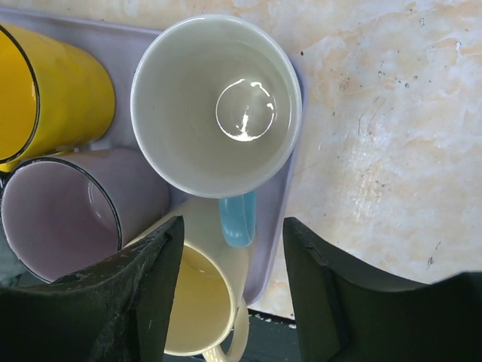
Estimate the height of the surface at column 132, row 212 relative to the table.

Its height is 71 millimeters.

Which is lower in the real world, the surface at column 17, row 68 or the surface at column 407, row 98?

It's the surface at column 407, row 98.

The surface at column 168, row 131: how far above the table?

Its height is 88 millimeters.

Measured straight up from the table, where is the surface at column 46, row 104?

It's 83 millimeters up.

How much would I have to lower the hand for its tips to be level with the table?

The tips are 102 millimeters up.

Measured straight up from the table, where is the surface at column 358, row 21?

Its height is 0 millimeters.

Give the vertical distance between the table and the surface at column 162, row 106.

Its height is 89 millimeters.

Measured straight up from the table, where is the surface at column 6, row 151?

It's 83 millimeters up.

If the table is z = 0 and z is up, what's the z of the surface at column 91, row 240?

Its height is 40 millimeters.

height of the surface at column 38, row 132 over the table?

It's 85 millimeters up.

